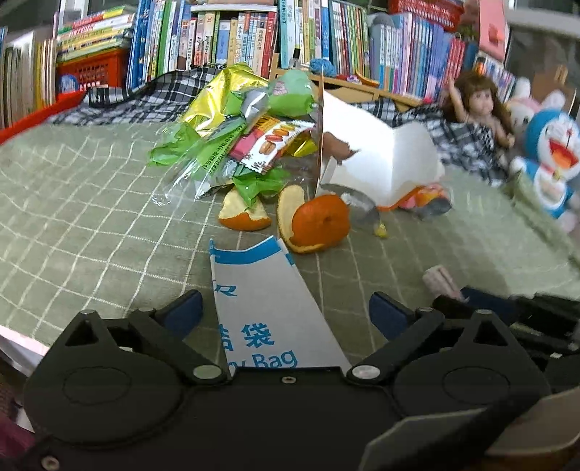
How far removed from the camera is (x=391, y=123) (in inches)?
23.31

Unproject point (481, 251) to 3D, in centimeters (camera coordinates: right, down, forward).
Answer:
(21.5, 2.5, 24.5)

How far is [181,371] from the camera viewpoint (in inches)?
2.28

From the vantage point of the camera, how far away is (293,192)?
0.213 m

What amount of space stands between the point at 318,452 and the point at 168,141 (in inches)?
8.25

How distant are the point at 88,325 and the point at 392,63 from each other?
711mm

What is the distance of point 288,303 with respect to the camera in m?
0.163

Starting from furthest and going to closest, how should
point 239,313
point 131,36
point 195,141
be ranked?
point 131,36 > point 195,141 > point 239,313

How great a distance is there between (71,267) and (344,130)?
0.280 m

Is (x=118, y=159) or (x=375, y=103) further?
(x=375, y=103)

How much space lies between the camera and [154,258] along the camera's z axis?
0.174m

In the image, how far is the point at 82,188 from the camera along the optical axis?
221 millimetres

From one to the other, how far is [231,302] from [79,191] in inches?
8.16

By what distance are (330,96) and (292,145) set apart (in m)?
0.113

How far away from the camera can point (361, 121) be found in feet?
0.920

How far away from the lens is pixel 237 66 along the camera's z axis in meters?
0.262

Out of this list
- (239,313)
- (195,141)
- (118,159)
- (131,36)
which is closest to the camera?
(239,313)

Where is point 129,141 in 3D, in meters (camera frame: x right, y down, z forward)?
(-0.208, -0.115, 0.300)

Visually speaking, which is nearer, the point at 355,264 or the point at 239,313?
the point at 239,313

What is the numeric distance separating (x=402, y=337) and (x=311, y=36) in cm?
68.5

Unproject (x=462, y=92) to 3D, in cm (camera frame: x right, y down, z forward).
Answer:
(40.9, -32.2, 48.1)

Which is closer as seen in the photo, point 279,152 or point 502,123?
point 279,152

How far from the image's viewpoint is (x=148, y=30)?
0.440 meters
